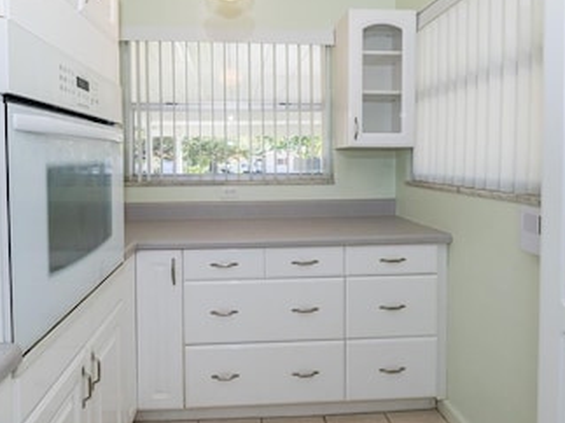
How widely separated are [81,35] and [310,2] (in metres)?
1.76

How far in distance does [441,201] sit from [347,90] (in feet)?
2.56

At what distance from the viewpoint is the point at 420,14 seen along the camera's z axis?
214 centimetres

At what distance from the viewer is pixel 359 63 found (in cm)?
222

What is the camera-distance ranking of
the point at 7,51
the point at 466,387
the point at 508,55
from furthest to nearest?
the point at 466,387
the point at 508,55
the point at 7,51

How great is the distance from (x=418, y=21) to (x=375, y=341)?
168cm

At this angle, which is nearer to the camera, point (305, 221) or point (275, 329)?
point (275, 329)

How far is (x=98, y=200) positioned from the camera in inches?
51.8

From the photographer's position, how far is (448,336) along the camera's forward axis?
2.10 metres

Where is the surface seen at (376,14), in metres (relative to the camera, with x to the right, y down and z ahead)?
(0.51, -1.10, 2.17)

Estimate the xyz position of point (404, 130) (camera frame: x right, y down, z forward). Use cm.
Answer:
(67, -47, 228)

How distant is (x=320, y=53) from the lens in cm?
257

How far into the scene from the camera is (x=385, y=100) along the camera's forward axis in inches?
93.3

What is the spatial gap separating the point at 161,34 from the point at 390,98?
56.5 inches

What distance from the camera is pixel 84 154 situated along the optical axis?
116 centimetres

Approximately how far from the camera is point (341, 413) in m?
2.16

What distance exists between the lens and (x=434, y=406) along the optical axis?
7.30 ft

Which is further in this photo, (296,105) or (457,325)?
(296,105)

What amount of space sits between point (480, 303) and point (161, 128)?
6.38ft

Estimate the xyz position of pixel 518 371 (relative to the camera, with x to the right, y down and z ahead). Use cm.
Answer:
(85, 56, 162)

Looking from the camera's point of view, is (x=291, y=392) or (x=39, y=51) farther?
(x=291, y=392)

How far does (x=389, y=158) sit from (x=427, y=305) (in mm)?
1004

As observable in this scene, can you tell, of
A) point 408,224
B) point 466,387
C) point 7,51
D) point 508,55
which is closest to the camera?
point 7,51
